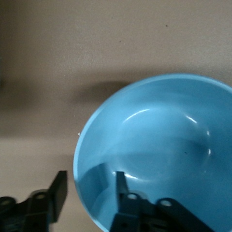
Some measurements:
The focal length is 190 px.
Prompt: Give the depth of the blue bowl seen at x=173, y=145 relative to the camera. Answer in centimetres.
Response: The camera is 17.7cm from the blue bowl seen at x=173, y=145.

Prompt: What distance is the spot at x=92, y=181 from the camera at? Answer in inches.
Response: The camera is 5.9in from the spot at x=92, y=181.

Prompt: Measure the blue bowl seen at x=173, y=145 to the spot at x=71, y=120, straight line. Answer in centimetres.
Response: That's roughly 9.8cm.

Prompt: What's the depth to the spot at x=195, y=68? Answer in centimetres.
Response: 16.9cm or so.

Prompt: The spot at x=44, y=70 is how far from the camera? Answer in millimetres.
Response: 164mm or so.

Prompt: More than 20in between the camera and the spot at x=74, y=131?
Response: No

